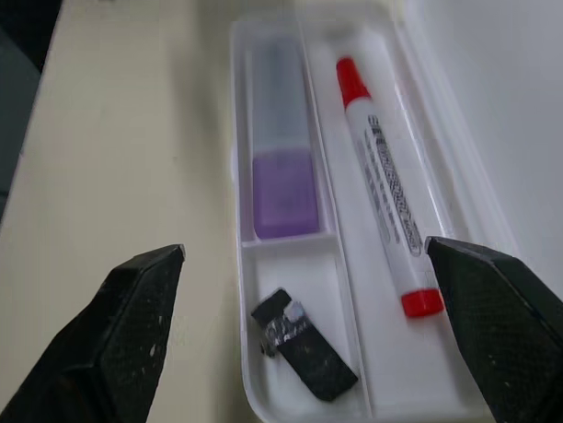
Pixel 529,396 vs pixel 258,291, which is nearer the lens? pixel 529,396
What is the distance between the camera and pixel 153,358? 7.8 centimeters
How far away from the viewer does the lavender marker at 282,167 sit? 16.4 centimeters
Pixel 153,358 from the lavender marker at 282,167, distance? 10.4 centimeters
distance camera the red marker at 383,185 15.9 centimeters
